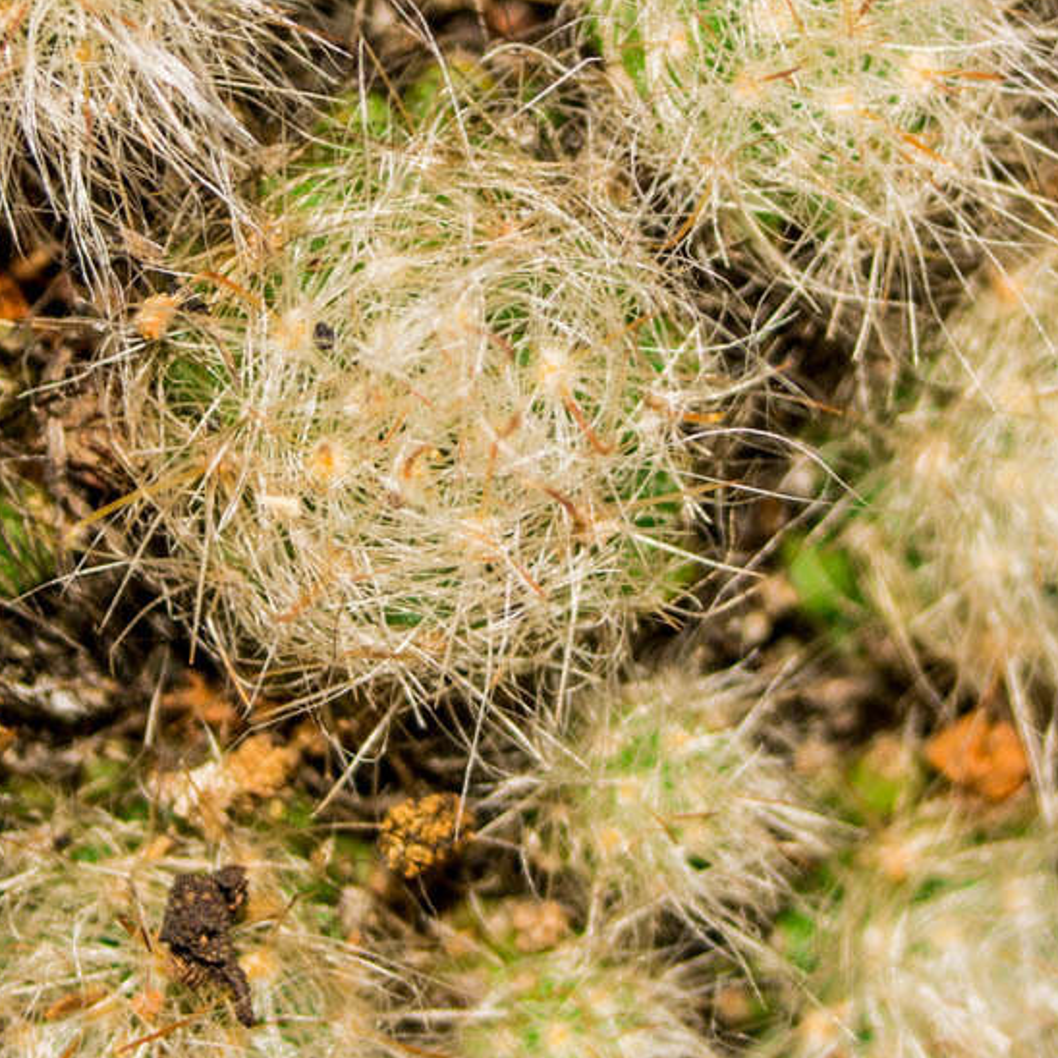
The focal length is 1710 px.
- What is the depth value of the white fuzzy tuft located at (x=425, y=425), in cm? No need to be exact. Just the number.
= 10
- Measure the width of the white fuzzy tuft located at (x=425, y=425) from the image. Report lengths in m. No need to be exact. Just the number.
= 0.03
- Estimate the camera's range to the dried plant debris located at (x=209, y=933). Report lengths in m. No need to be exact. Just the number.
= 0.10
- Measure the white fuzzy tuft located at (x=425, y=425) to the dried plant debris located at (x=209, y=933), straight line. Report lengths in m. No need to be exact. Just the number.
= 0.03
